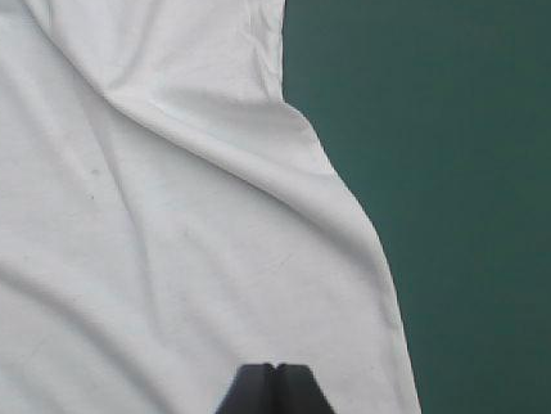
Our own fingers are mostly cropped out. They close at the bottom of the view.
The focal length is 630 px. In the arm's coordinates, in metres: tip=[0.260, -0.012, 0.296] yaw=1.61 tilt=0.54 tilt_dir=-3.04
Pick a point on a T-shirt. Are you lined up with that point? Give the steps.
T-shirt: pixel (90, 248)
Where the gripper would land: (280, 374)
Gap right in the image: about -0.105 m
Gap up in the image: about 0.064 m
Image right, in the arm's axes = (cos(yaw), sin(yaw)) = (cos(1.61), sin(1.61)) = (-0.039, 0.999)
Image up, in the arm's axes = (-sin(yaw), cos(yaw)) = (-0.999, -0.039)
Move = gap right * image right + gap up * image up = -0.105 * (-0.039, 0.999) + 0.064 * (-0.999, -0.039) = (-0.060, -0.107) m
Target = tip + move = (0.260, -0.012) + (-0.060, -0.107) = (0.200, -0.119) m
Distance to move = sqrt((-0.060)^2 + (-0.107)^2) = 0.123 m
Lined up (within 0.02 m)? 0.123 >= 0.02, so no
